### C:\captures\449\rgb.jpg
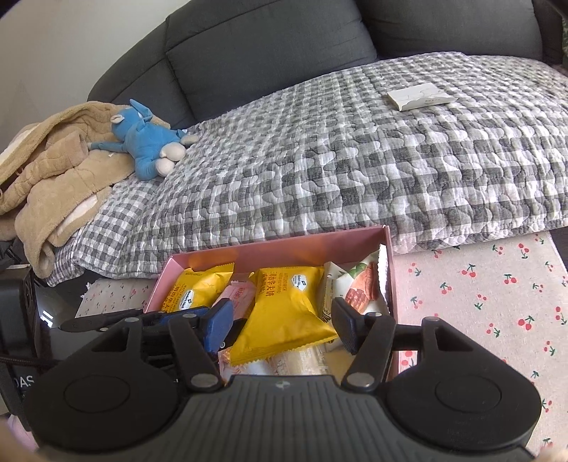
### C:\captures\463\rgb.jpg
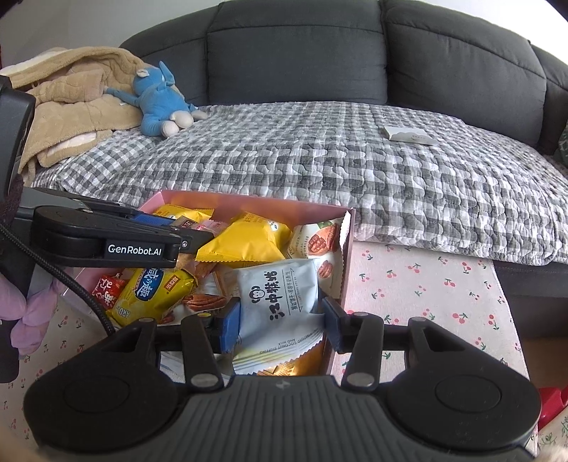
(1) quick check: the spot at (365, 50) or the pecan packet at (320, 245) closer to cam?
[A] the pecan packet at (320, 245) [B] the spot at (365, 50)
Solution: A
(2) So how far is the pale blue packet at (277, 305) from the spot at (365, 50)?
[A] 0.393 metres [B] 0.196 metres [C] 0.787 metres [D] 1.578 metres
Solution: C
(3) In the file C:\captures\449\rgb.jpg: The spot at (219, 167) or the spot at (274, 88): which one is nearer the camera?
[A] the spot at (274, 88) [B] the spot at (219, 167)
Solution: B
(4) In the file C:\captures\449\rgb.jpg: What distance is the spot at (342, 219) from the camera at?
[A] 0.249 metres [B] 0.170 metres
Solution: A
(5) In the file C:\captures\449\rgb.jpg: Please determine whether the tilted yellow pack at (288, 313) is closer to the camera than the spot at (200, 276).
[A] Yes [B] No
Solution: A
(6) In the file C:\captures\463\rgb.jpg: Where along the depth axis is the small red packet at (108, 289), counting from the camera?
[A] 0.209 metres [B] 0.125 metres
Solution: A
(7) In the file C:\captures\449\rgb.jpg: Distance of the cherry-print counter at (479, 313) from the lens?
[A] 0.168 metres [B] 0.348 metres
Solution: A
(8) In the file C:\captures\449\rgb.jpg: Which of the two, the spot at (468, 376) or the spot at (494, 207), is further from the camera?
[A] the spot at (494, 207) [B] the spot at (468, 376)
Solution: A
